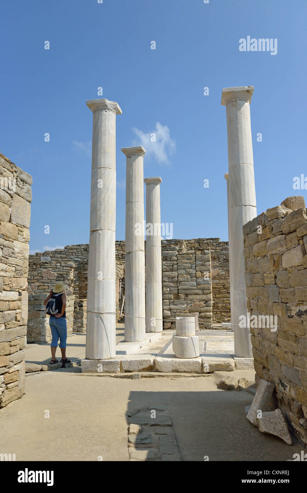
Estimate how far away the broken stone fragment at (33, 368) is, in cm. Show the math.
Edge pixels: (25, 367), (41, 367)
True size ≈ 33.7 cm
Size in pixels = 41 - 25 = 16 px
Focal length ≈ 340 px
Depth = focal length · true size / size in pixels = 340 · 33.7 / 16 = 716.1 cm
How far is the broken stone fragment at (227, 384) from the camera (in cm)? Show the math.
Edge pixels: (217, 384), (238, 384)
True size ≈ 36.2 cm
Size in pixels = 238 - 217 = 21 px
Depth = focal length · true size / size in pixels = 340 · 36.2 / 21 = 586.1 cm
